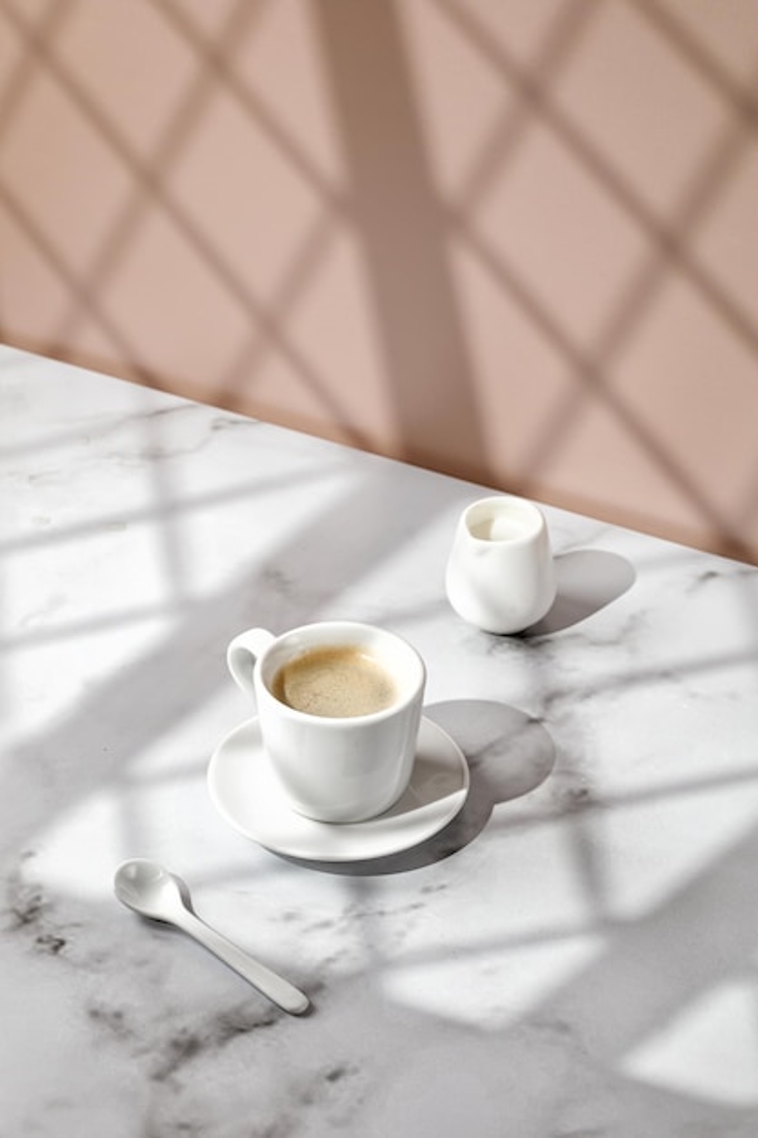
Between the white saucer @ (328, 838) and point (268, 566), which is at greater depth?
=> point (268, 566)
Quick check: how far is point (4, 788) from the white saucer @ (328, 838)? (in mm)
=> 158
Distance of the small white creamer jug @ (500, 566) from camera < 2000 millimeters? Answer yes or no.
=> Yes
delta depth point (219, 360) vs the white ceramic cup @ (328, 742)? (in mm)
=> 400
